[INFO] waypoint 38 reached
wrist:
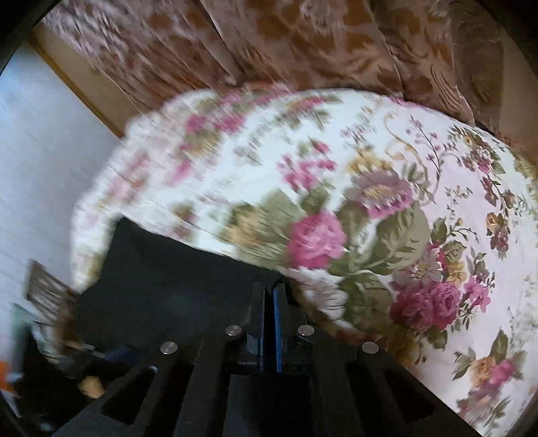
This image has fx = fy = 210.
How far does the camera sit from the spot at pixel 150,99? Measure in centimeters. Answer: 51.7
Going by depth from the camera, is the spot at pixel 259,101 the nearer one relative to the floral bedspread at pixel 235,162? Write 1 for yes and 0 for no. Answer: 0
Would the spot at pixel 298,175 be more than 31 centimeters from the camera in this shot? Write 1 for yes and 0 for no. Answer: 0
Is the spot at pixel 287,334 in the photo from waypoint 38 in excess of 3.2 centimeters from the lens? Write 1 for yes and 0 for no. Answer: 1
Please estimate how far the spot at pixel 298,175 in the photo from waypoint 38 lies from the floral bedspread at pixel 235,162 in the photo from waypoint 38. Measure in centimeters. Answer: 9.1
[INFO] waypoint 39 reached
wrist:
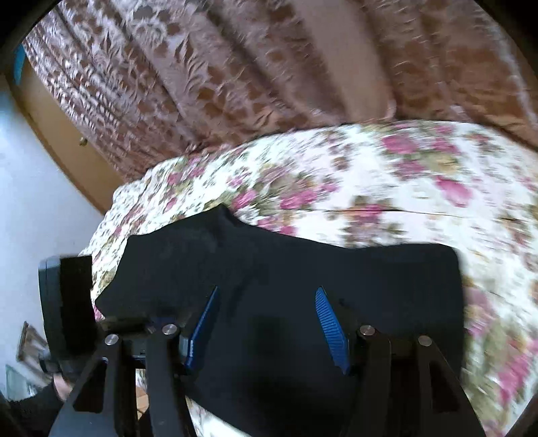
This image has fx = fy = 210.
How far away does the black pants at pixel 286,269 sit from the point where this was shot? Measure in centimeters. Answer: 20.4
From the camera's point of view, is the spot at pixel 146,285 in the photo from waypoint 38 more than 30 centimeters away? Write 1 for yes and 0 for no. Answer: 0
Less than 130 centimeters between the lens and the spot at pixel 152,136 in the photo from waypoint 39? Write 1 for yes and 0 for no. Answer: 1
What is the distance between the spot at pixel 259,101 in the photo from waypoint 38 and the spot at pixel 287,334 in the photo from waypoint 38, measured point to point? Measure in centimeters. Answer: 36.9
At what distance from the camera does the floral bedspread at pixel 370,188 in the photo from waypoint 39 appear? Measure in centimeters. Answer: 26.6
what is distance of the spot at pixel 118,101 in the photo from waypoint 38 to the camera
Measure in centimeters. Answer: 85.2
